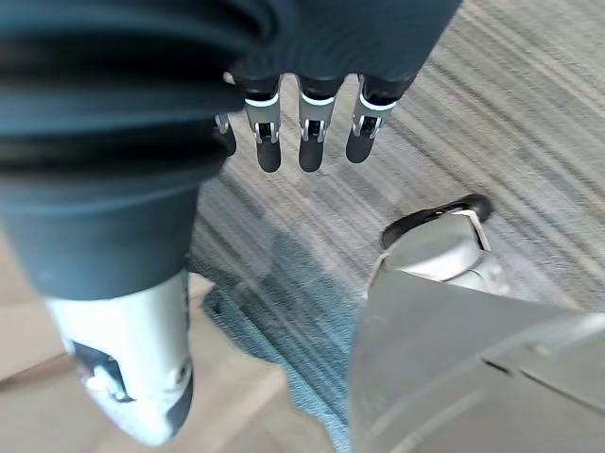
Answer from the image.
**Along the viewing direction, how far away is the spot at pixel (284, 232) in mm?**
Its depth is about 614 millimetres.

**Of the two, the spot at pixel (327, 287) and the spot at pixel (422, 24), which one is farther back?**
The spot at pixel (327, 287).

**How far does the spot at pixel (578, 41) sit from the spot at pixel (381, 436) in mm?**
Roughly 694 millimetres in a straight line.

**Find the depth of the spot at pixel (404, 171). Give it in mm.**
Somewhere near 547 millimetres.

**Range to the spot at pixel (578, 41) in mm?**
Approximately 465 millimetres.

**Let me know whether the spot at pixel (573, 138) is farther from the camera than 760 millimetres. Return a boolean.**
False

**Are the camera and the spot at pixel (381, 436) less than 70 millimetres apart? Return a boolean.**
False

